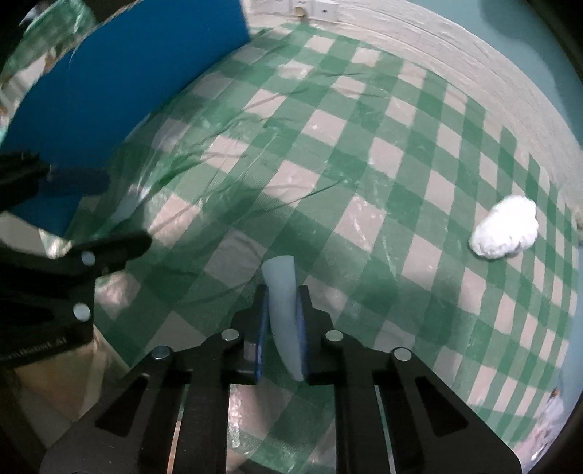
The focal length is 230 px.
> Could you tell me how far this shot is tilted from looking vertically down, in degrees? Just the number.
15
